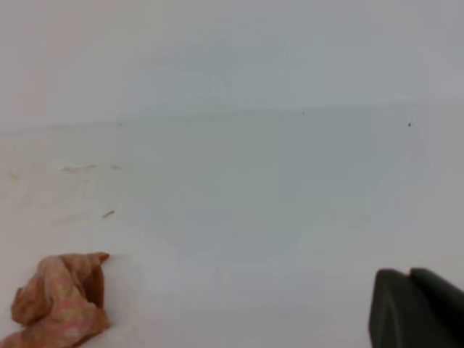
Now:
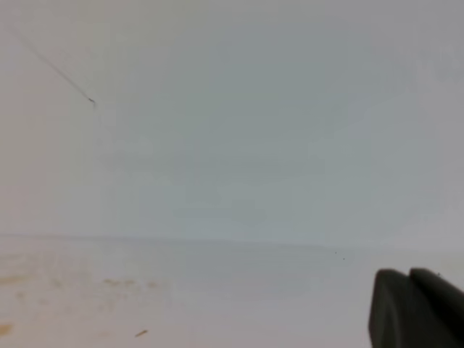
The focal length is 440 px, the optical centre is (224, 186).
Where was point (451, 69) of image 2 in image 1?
out of view
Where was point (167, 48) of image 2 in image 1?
out of view
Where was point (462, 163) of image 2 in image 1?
out of view
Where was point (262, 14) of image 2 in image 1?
out of view
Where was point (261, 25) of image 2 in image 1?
out of view
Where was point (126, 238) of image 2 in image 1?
[81, 124]
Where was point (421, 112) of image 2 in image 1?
out of view
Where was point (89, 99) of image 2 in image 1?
out of view
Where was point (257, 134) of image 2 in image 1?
out of view
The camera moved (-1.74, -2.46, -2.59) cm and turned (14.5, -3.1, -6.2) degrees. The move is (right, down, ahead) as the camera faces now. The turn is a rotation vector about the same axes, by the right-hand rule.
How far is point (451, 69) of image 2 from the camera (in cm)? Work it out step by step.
Same point in image 1: out of view, so can't triangulate
Depth ≈ 56.0 cm
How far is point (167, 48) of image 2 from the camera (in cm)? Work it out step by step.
Same point in image 1: out of view, so can't triangulate
Depth ≈ 54.6 cm
